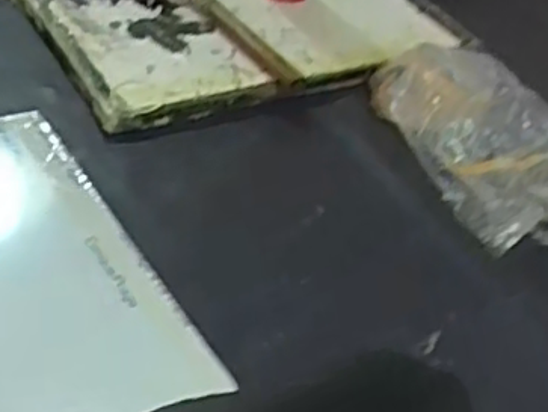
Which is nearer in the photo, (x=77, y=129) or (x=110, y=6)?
(x=77, y=129)

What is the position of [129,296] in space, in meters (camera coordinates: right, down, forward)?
(-0.111, 0.069, 0.655)

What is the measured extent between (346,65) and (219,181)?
23.3 cm

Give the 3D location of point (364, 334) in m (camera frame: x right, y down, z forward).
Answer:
(0.069, 0.098, 0.671)

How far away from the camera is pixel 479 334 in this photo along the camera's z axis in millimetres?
680

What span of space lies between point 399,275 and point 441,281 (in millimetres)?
35

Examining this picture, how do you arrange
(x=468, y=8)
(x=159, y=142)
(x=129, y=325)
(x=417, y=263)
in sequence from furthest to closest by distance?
1. (x=468, y=8)
2. (x=159, y=142)
3. (x=417, y=263)
4. (x=129, y=325)

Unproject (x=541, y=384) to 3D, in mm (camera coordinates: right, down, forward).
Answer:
(194, 131, 654)

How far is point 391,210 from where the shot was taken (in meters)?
0.776

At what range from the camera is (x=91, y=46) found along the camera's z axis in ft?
2.873

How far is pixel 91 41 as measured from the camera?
88.2 centimetres

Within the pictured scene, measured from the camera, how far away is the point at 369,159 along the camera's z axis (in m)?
0.842

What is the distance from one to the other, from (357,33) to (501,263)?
0.382 metres

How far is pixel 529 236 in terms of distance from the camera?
2.566ft

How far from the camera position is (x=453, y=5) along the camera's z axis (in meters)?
1.360

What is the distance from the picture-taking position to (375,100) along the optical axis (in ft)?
2.907

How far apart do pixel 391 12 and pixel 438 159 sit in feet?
0.900

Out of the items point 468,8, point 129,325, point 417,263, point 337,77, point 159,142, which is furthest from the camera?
point 468,8

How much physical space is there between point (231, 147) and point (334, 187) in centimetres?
11.5

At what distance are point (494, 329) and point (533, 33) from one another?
904 millimetres

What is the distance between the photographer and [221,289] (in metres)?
0.672

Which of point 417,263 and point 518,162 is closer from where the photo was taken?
point 417,263

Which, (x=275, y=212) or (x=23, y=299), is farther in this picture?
(x=275, y=212)
